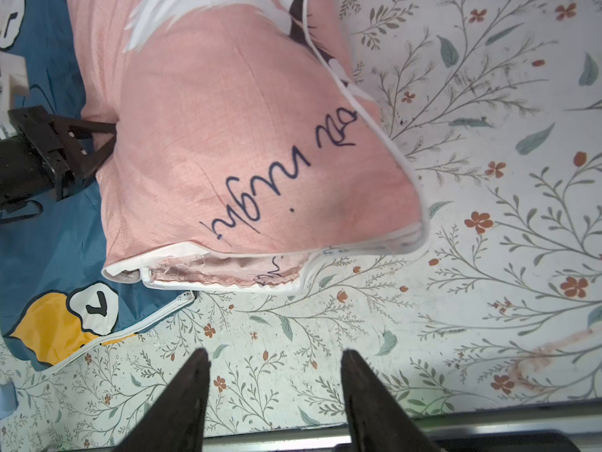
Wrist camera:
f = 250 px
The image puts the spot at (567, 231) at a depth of 229 millimetres.
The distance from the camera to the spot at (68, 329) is 363 millimetres.
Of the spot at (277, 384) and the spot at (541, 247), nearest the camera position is the spot at (541, 247).
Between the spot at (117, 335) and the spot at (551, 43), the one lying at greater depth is the spot at (117, 335).
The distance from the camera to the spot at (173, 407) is 64 millimetres.
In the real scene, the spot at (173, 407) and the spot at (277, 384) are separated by 270 millimetres, point to point.
